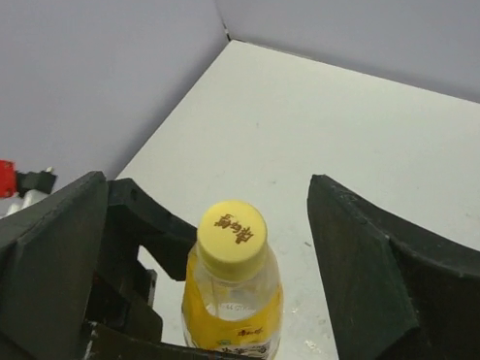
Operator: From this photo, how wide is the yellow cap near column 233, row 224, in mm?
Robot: 29mm
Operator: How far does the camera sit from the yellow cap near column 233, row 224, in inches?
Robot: 7.0in
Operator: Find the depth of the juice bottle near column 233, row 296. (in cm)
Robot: 20.0cm
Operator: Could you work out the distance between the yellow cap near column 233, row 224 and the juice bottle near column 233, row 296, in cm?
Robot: 4.5cm
